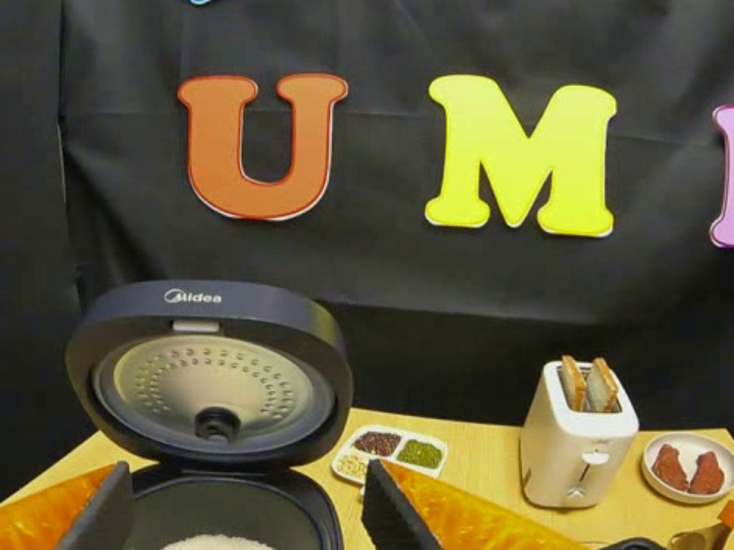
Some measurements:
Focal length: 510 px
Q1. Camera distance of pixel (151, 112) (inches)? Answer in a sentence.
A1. Pixel (151, 112) sits 32.8 inches from the camera.

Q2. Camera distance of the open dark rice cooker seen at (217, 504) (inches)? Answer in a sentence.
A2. The open dark rice cooker seen at (217, 504) sits 16.6 inches from the camera.

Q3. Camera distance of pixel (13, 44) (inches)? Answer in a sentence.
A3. Pixel (13, 44) sits 25.8 inches from the camera.

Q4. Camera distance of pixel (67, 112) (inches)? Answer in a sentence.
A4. Pixel (67, 112) sits 31.8 inches from the camera.

